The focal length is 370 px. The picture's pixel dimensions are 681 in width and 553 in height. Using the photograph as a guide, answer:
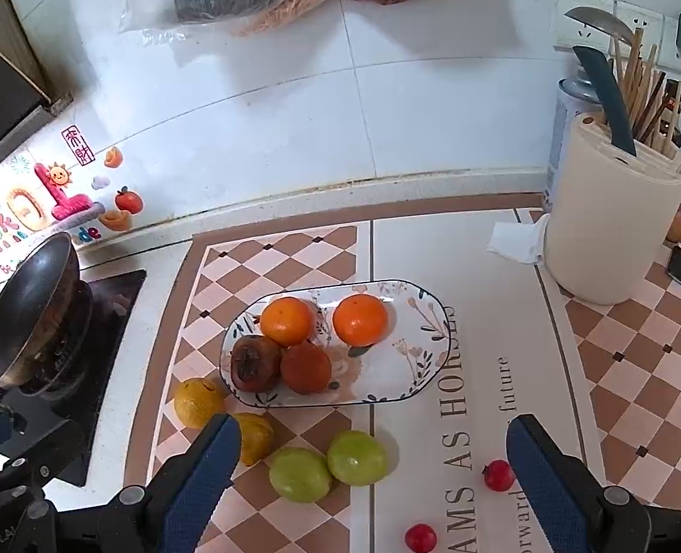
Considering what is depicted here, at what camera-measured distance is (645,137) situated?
11.12 inches

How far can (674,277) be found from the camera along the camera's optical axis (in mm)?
385

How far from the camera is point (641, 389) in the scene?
1.030ft

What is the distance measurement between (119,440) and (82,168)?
46.8cm

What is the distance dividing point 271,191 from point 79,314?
0.388 metres

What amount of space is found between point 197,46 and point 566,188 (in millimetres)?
493

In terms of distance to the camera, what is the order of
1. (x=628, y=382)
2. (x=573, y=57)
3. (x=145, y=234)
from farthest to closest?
(x=145, y=234), (x=573, y=57), (x=628, y=382)

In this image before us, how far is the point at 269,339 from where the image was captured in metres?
0.414

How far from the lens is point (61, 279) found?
1.464 ft

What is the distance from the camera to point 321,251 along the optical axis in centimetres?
56.2

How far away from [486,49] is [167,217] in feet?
1.955

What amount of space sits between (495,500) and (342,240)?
414mm

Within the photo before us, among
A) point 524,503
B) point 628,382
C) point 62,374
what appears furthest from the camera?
point 62,374

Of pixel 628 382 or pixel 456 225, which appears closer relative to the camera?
pixel 628 382

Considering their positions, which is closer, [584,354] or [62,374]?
[584,354]

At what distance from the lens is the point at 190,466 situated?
8.2cm

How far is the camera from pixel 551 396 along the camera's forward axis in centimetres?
34.5

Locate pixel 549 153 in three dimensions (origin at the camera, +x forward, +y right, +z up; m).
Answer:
(0.501, 0.323, 0.205)

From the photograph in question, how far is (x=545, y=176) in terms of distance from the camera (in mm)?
526

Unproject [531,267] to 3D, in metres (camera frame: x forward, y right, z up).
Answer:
(0.461, 0.259, 0.017)

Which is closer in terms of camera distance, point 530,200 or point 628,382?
point 628,382

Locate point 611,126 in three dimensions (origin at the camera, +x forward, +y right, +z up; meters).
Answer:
(0.280, 0.266, 0.162)

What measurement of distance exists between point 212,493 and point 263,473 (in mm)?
324
